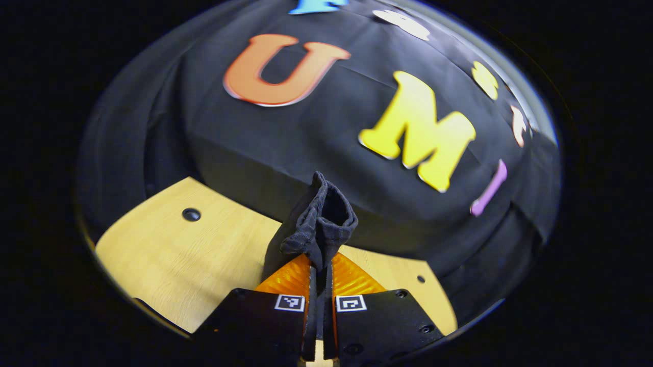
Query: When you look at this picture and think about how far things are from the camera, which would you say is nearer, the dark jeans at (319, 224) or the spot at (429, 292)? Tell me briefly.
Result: Looks like the dark jeans at (319, 224).
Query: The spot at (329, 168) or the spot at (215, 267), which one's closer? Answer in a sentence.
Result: The spot at (215, 267) is nearer the lens.
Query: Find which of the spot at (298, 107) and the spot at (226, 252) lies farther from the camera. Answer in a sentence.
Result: The spot at (298, 107) is further.
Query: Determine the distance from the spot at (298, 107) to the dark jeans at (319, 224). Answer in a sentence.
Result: I'd say 380 millimetres.
